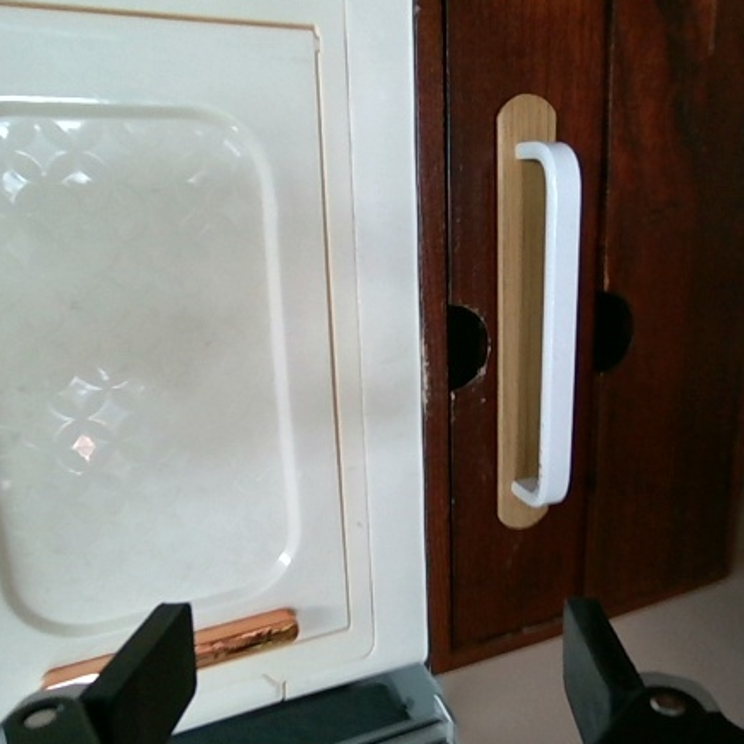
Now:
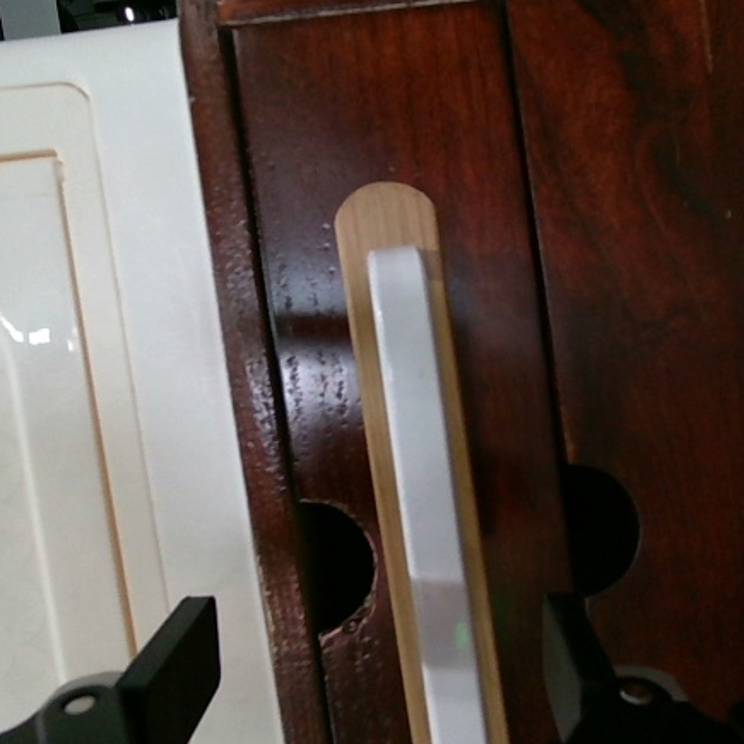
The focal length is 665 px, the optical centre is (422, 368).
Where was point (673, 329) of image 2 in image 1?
[667, 213]
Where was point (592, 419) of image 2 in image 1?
[619, 264]
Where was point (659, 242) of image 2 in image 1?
[668, 159]
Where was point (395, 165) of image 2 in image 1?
[535, 83]
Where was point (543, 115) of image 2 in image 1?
[622, 67]
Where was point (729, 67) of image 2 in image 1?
[719, 57]
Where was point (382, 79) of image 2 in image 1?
[537, 22]
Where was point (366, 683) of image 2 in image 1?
[474, 424]
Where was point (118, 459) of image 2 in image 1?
[337, 267]
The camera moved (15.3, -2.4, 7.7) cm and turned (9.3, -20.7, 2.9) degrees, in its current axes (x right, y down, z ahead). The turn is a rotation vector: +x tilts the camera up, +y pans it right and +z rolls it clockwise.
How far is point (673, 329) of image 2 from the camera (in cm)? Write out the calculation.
In image 1: (667, 213)
Lens distortion: small
With the camera's turn undone = (667, 213) rotated by (-9.3, 20.7, -2.9) degrees = (977, 281)
Shift in x = 977 - 673 = 304 px
Pixels from centre = 977 - 422 = 555 px
Depth = (focal length * move right - pixels from centre * move ahead) / shift = (665 * 15.3 - 555 * 7.7) / 304 = (10174.5 - 4273.5) / 304 = 5901 / 304 = 19.4 cm
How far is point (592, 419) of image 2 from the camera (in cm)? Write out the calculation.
In image 1: (619, 264)
Lens distortion: small
With the camera's turn undone = (619, 264) rotated by (-9.3, 20.7, -2.9) degrees = (917, 346)
Shift in x = 917 - 592 = 325 px
Pixels from centre = 917 - 422 = 495 px
Depth = (focal length * move right - pixels from centre * move ahead) / shift = (665 * 15.3 - 495 * 7.7) / 325 = (10174.5 - 3811.5) / 325 = 6363 / 325 = 19.6 cm
